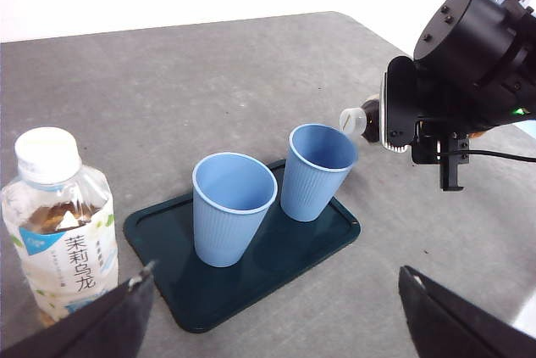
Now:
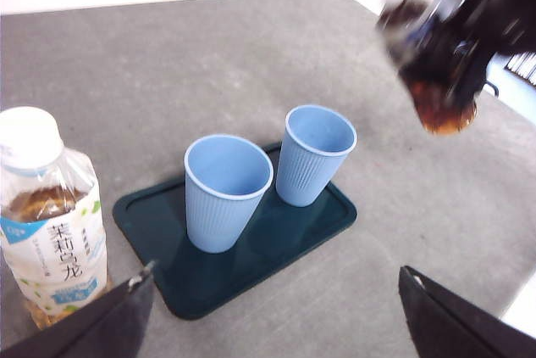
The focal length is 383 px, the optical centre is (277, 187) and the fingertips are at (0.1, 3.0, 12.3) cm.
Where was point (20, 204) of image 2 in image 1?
[40, 217]
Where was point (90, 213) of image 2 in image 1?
[104, 226]
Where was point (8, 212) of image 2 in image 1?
[29, 224]
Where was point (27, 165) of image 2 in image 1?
[47, 180]
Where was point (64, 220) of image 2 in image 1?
[81, 232]
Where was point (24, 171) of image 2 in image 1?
[44, 186]
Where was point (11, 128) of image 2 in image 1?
[34, 146]
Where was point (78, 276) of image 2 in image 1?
[91, 287]
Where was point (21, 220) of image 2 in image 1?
[41, 232]
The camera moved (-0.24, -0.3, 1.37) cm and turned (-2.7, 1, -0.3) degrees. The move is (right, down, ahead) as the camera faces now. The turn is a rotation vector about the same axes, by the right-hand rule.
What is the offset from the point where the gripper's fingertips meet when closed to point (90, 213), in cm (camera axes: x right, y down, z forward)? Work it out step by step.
In image 1: (104, 226)
Lens distortion: small
Corrected for the turn = (104, 226) rotated by (2.7, -1, 0.3) degrees = (96, 207)
Parallax in x = 96 - 90 = 6 px, too small to triangulate
Estimated depth: about 23.8 cm
Right of the camera = (x - centre x) * depth / focal length = (90 - 277) * 23.8 / 383 = -11.6 cm
Down from the camera = (y - centre y) * depth / focal length = (213 - 187) * 23.8 / 383 = 1.6 cm
From the fingertips = (right, down, depth) - fingertips = (-11.6, 1.6, 23.8) - (0.1, 3.0, 12.3) = (-11.7, -1.4, 11.5) cm
Would the fingertips close on that exact spot? no
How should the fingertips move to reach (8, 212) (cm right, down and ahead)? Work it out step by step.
In image 1: (29, 224)
Lens distortion: small
Corrected for the turn = (29, 224) rotated by (2.7, -1, 0.3) degrees = (20, 205)
Parallax in x = 20 - 8 = 12 px
Pixels from centre = 20 - 277 = -257 px
Depth = (focal length * move right - pixels from centre * move ahead) / parallax = (383 * (-0.24) - (-257) * 1.37) / 12 = (-91.92 - (-352.09)) / 12 = 260.17 / 12 = 21.7 cm
Right of the camera = (x - centre x) * depth / focal length = (8 - 277) * 21.7 / 383 = -15.2 cm
Down from the camera = (y - centre y) * depth / focal length = (212 - 187) * 21.7 / 383 = 1.4 cm
From the fingertips = (right, down, depth) - fingertips = (-15.2, 1.4, 21.7) - (0.1, 3.0, 12.3) = (-15.3, -1.6, 9.4) cm
Would the fingertips close on that exact spot? no
